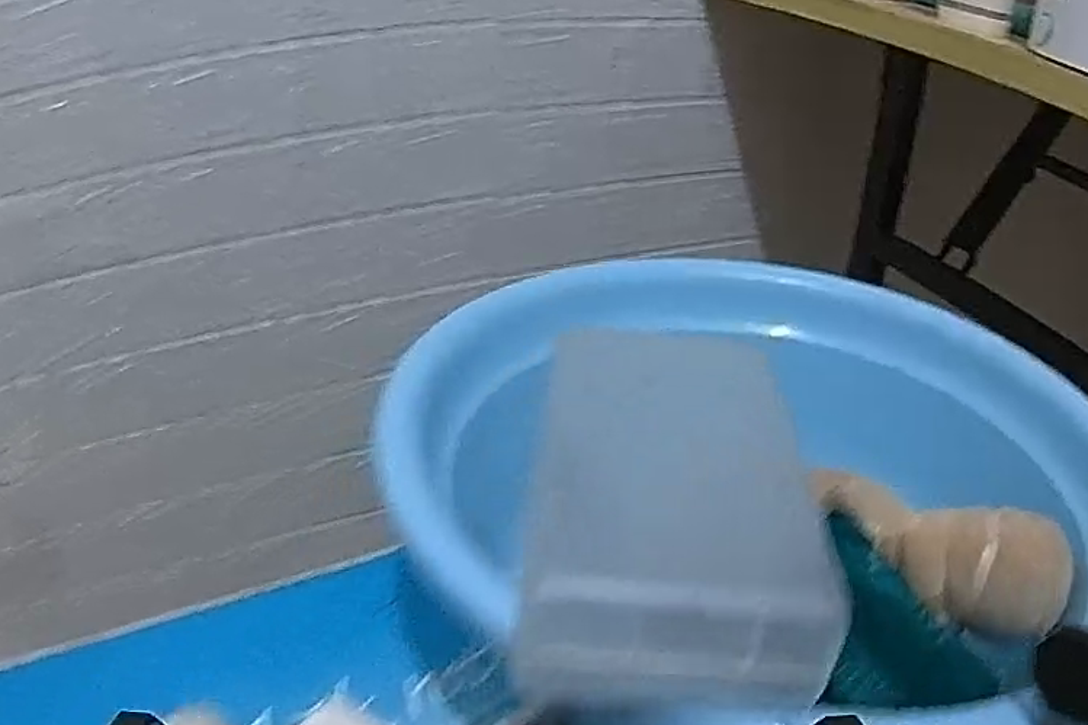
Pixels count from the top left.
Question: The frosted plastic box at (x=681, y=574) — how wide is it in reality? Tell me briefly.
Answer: Around 0.060 m across.

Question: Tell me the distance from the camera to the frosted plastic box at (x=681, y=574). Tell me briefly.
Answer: Approximately 0.157 m.

